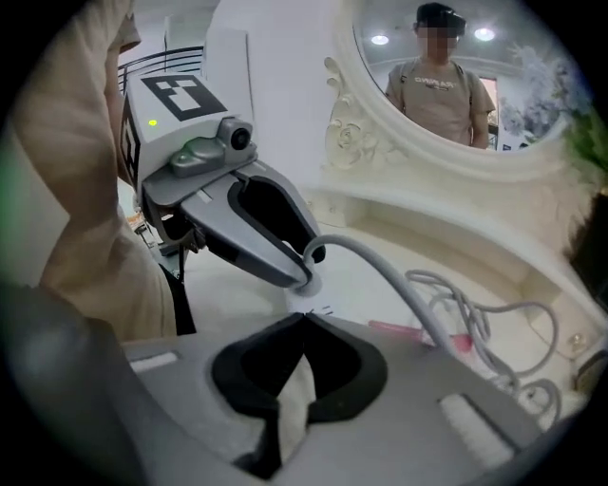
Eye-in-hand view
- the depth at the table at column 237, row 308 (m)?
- 0.168 m
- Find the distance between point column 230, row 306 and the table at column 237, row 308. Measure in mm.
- 13 mm
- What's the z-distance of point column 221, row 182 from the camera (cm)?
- 9.7 cm
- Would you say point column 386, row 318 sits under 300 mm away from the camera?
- yep
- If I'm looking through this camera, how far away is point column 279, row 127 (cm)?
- 55.4 cm
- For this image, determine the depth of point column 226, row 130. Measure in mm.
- 84 mm
